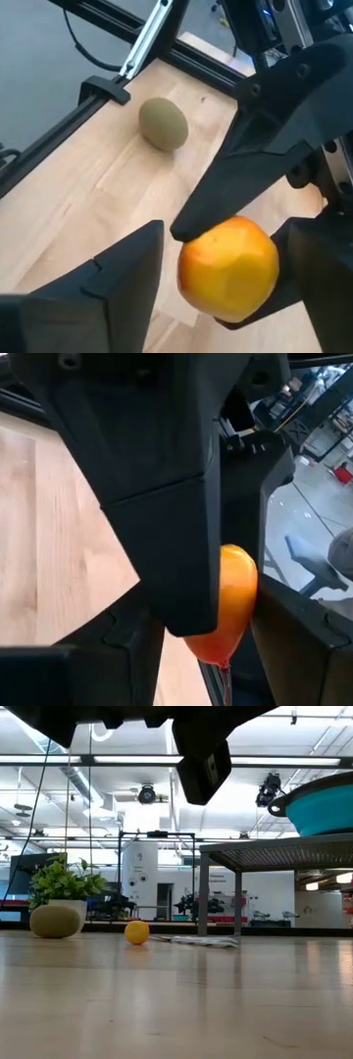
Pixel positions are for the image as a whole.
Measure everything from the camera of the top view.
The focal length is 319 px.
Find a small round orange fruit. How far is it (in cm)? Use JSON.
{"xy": [228, 267], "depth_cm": 8.4}
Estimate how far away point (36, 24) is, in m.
1.986
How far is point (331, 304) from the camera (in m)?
0.078
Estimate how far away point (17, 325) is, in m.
0.035
